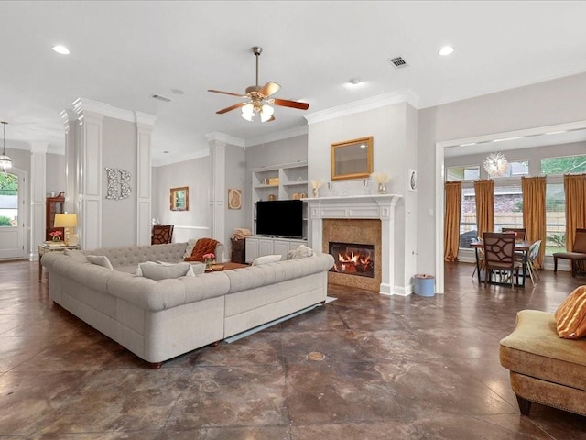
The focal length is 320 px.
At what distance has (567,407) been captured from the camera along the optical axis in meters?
1.91

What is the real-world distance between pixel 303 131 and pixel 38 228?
7.79 metres

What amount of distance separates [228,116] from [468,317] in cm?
541

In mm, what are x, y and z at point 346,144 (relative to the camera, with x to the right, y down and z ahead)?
(959, -1352, 5648)

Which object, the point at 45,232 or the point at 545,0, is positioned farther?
the point at 45,232

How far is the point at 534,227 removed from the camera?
314 inches

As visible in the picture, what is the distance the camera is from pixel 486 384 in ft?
7.96

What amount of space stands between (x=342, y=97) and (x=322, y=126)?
2.78 ft

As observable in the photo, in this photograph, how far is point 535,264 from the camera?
24.8 feet

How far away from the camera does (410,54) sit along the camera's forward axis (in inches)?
152

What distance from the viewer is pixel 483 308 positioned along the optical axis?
4422 millimetres

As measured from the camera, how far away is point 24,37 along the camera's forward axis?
349 cm

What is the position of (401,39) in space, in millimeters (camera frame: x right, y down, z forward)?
(1215, -2015, 3533)

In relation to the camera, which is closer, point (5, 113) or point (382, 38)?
point (382, 38)

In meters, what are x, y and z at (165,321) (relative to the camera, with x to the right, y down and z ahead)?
(-1.06, 0.84, 2.62)

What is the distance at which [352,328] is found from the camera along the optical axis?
3.59 metres

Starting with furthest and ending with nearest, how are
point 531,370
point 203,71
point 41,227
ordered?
point 41,227 → point 203,71 → point 531,370

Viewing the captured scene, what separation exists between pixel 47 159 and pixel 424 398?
10.8 metres

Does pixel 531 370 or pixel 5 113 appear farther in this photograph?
pixel 5 113

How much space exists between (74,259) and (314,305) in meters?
3.09

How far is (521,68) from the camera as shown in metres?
4.17

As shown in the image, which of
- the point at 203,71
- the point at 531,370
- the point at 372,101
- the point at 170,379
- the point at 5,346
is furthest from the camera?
the point at 372,101

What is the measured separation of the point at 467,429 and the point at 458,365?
0.90 metres
